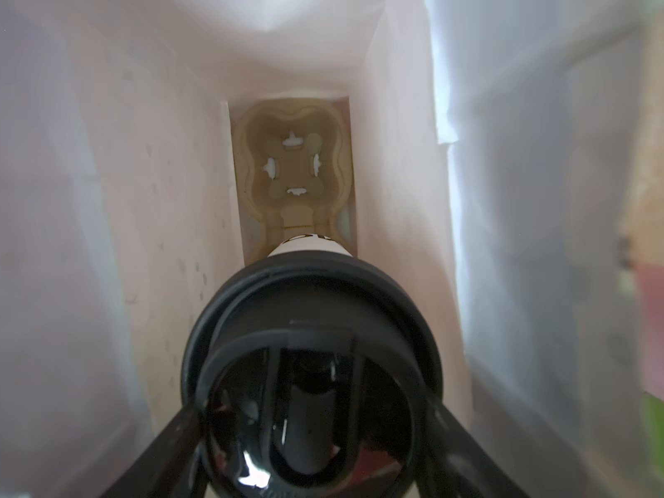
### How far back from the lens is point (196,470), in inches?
I'd say 2.6 inches.

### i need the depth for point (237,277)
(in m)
Maybe 0.081 meters.

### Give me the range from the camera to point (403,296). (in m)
The camera is 0.086 meters from point (403,296).

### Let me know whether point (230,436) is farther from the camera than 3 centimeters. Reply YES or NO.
YES.

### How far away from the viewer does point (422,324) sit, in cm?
About 8.7 centimeters.

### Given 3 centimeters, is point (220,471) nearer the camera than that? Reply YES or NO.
NO.

